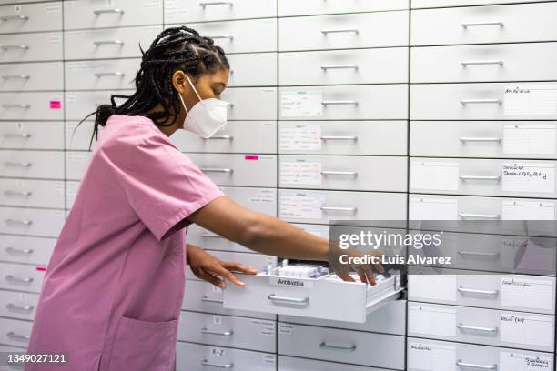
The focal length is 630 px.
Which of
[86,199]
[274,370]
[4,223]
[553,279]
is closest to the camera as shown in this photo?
[86,199]

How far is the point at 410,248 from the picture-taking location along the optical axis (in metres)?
2.61

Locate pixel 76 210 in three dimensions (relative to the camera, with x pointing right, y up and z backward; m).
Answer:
(-0.52, -0.06, -1.62)

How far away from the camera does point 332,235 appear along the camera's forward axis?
2.63m

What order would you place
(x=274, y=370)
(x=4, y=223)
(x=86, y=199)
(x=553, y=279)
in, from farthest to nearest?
(x=4, y=223)
(x=274, y=370)
(x=553, y=279)
(x=86, y=199)

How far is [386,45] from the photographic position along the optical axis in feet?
8.30

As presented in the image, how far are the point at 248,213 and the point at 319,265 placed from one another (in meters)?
1.26

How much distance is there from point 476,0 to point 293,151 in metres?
0.94

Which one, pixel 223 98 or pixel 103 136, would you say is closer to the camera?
pixel 103 136

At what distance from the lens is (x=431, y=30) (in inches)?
96.9

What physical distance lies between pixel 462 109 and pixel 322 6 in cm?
72

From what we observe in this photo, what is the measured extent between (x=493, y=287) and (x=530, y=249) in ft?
0.67

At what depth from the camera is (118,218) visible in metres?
1.58

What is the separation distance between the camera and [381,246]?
2.56 meters

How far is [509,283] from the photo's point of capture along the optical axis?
2.45 metres

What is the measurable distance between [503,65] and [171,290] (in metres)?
1.51

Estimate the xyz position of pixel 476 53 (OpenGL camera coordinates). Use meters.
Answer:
(0.76, 0.51, -2.41)

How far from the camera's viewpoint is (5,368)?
334cm

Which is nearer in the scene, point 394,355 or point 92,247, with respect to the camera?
point 92,247

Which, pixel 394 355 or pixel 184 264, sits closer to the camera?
pixel 184 264

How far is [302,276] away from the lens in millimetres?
2479

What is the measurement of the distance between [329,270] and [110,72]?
1.42 metres

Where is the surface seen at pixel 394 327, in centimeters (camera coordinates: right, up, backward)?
(48, -59, -262)
